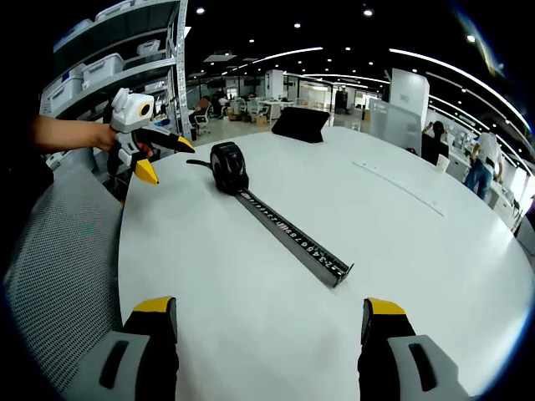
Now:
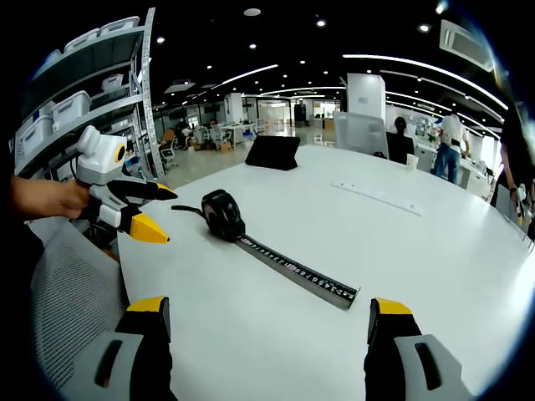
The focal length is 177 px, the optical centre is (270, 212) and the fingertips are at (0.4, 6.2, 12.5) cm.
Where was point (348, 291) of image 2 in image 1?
[339, 266]
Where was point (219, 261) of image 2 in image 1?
[214, 210]
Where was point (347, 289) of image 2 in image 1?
[338, 263]
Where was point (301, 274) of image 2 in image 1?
[291, 235]
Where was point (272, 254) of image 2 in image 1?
[268, 211]
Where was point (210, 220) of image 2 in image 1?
[215, 171]
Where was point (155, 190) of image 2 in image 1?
[175, 141]
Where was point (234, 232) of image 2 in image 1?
[235, 185]
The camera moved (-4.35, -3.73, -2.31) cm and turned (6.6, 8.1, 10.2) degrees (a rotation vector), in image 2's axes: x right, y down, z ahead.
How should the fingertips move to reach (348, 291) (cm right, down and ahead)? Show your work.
In image 1: (339, 266)
Lens distortion: too large to triangulate
Depth ~ 20.6 cm
Right of the camera ~ 10.6 cm
Down from the camera ~ 10.8 cm
Offset = (right, down, depth) - fingertips = (10.6, 10.8, 20.6) - (0.4, 6.2, 12.5) = (10.2, 4.6, 8.1) cm
Between the fingers? no
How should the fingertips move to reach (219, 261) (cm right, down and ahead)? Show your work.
In image 1: (214, 210)
Lens distortion: small
Without the rotation = (214, 210) rotated by (-6.6, -8.1, -10.2) degrees = (187, 244)
Parallax in x = 187 - 219 = -32 px
Pixels from centre = 187 - 270 = -83 px
Depth = (focal length * move right - pixels from centre * move ahead) / parallax = (177 * (-4.35) - (-83) * (-2.31)) / (-32) = (-769.95 - 191.73) / (-32) = -961.68 / (-32) = 30.1 cm
Right of the camera ~ -9.2 cm
Down from the camera ~ 8.8 cm
Offset = (right, down, depth) - fingertips = (-9.2, 8.8, 30.1) - (0.4, 6.2, 12.5) = (-9.6, 2.6, 17.6) cm
Between the fingers? no
